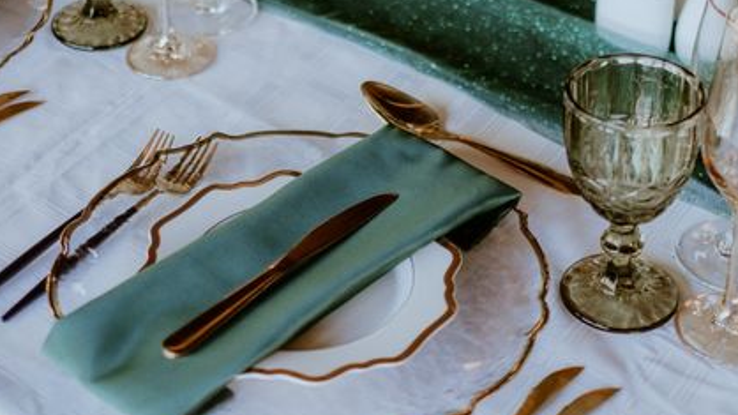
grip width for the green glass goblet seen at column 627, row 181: 0.07 m
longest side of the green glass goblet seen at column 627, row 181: 0.18 m
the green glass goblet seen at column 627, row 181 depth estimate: 1.53 m
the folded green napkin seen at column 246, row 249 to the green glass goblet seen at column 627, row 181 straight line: 0.25 m
